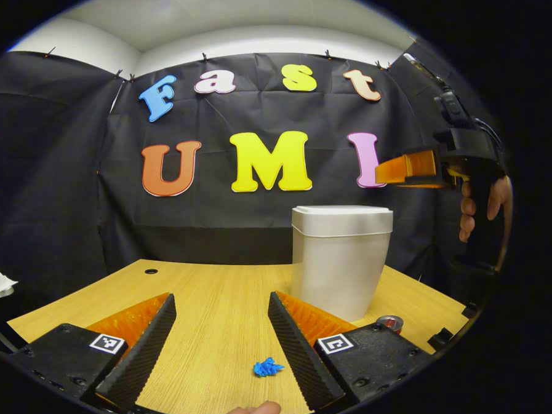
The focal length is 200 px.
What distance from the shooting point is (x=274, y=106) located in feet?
2.681

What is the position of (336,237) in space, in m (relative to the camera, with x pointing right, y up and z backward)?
(0.102, -0.054, -0.313)

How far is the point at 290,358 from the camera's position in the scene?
0.083 meters

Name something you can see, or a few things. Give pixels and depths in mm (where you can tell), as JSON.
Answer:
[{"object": "wooden table", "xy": [218, 285], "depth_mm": 509}, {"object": "pop can", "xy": [390, 323]}, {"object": "small blue crumpled paper", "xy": [268, 366]}, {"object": "white desktop bin", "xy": [341, 266], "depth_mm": 317}]

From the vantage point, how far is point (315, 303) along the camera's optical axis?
0.321 meters

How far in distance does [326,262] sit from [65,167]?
101.6cm

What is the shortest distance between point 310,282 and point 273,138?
2.250ft

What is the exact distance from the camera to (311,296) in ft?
1.058

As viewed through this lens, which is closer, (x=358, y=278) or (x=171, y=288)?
(x=358, y=278)

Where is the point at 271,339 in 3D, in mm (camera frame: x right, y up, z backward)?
(11, -274, -287)

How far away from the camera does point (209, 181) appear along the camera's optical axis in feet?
2.496

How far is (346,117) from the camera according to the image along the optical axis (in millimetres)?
840

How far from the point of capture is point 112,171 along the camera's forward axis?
26.46 inches

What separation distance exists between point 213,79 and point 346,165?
81.0 centimetres

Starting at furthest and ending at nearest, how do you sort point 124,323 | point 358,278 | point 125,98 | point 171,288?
point 125,98 → point 171,288 → point 358,278 → point 124,323

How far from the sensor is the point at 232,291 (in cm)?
47.6

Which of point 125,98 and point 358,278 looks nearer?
point 358,278

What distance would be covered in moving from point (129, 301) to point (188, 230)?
1.398 feet
